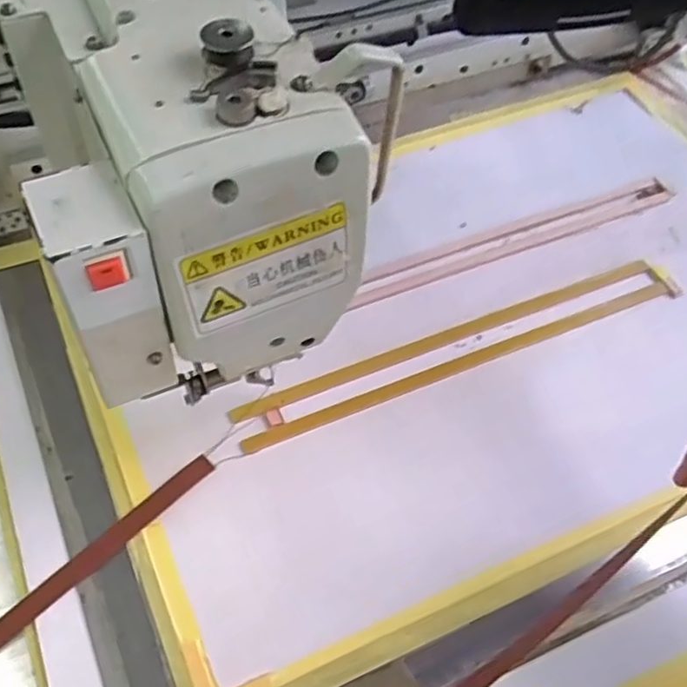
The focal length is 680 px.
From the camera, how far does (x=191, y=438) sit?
494mm

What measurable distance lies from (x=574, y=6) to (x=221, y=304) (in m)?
0.37

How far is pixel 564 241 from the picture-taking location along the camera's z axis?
637mm

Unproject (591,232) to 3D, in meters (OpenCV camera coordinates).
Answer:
(0.223, -0.099, 0.642)

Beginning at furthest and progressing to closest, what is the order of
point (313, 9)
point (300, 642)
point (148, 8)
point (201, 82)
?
1. point (313, 9)
2. point (300, 642)
3. point (148, 8)
4. point (201, 82)

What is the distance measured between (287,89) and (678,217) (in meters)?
0.48

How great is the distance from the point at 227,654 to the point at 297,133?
0.33 m

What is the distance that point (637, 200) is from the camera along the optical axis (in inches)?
26.93

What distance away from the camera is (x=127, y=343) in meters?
0.34

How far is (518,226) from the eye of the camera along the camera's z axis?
641 millimetres

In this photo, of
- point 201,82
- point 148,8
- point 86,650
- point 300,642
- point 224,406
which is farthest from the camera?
point 224,406

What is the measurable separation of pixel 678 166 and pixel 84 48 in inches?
23.87

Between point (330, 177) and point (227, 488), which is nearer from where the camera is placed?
point (330, 177)

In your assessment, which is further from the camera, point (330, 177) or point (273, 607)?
point (273, 607)

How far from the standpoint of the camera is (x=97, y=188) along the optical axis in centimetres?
30.0

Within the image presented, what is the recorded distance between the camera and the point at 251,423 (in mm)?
503

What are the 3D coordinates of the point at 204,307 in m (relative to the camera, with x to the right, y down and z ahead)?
(-0.070, -0.017, 0.332)

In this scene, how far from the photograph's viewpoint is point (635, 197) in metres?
0.69

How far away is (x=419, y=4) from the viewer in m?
0.64

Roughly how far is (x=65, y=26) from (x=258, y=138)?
141 millimetres

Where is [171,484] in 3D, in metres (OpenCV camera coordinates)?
(-0.125, 0.102, 0.473)

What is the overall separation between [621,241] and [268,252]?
1.428ft
